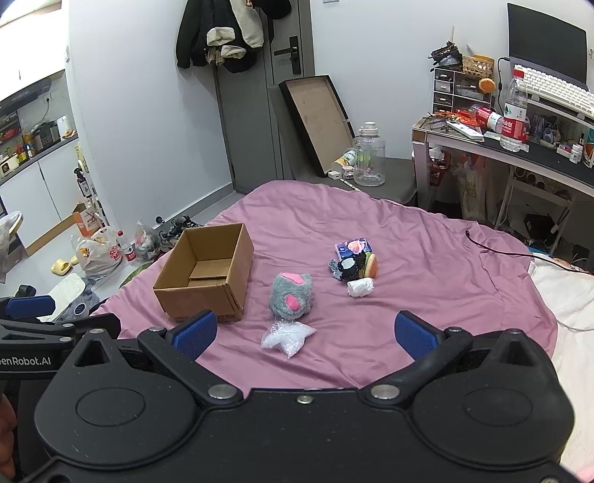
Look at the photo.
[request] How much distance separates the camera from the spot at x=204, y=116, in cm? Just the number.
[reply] 163.0
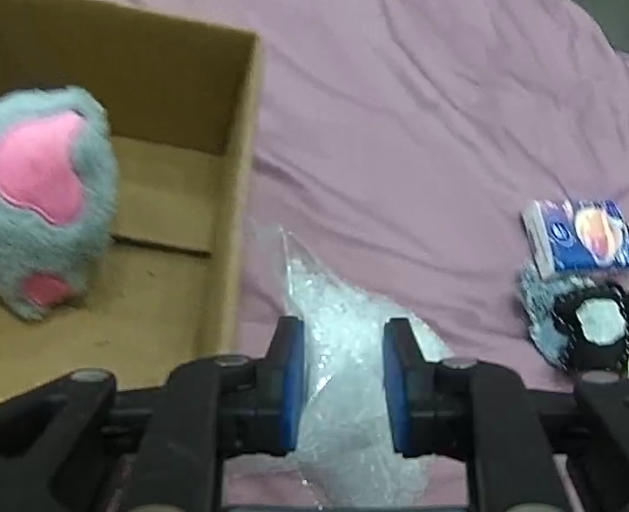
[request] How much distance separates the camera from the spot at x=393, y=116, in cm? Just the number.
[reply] 43.4
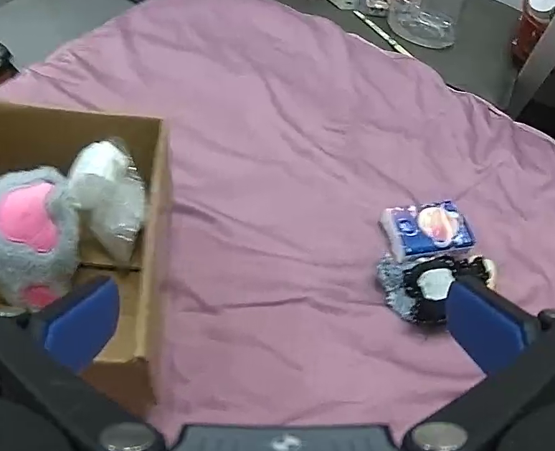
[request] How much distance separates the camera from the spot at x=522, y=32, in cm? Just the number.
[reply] 78.5
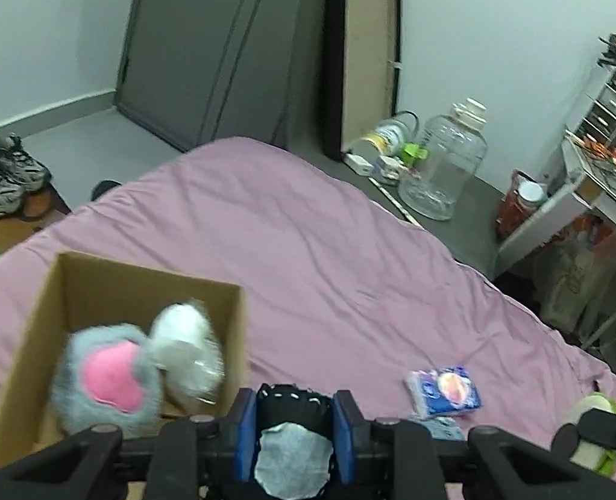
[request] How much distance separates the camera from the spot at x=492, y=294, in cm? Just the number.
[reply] 62.4
